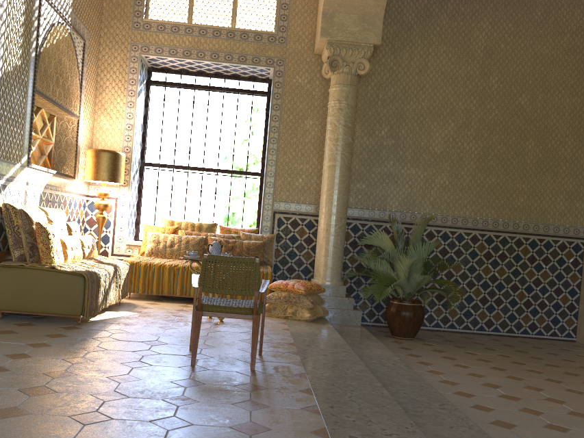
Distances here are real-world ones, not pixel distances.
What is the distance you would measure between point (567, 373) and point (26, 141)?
9204 millimetres

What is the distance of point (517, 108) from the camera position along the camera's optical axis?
43.9 ft

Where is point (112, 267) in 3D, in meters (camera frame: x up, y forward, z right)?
(-0.79, 9.70, -2.89)

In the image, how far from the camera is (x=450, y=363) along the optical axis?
9664 mm

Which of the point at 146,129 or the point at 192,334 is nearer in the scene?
the point at 192,334

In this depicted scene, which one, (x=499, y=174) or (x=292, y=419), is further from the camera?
(x=499, y=174)

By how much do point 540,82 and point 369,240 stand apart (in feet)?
17.5

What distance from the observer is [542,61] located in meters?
13.4

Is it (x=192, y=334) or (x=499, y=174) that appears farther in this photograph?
(x=499, y=174)

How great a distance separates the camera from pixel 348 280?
1306 cm

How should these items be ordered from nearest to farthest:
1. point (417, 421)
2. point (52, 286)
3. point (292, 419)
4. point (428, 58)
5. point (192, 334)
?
point (292, 419)
point (417, 421)
point (192, 334)
point (52, 286)
point (428, 58)

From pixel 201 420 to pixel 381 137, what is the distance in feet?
31.2

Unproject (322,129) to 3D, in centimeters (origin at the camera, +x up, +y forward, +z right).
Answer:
(192, 1309, 64)

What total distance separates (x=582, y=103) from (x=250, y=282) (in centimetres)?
1025

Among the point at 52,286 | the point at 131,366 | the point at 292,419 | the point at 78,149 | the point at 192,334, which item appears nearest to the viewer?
the point at 292,419

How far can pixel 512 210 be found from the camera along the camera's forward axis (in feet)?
43.8

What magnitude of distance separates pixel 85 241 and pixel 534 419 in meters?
7.20

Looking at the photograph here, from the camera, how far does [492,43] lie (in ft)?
43.8

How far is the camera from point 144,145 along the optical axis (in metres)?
13.8

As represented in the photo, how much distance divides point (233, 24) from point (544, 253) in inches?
331

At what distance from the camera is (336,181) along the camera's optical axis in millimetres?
12148

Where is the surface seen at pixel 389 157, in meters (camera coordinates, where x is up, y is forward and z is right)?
(1.32, 13.17, 2.11)

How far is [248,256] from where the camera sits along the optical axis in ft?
39.8
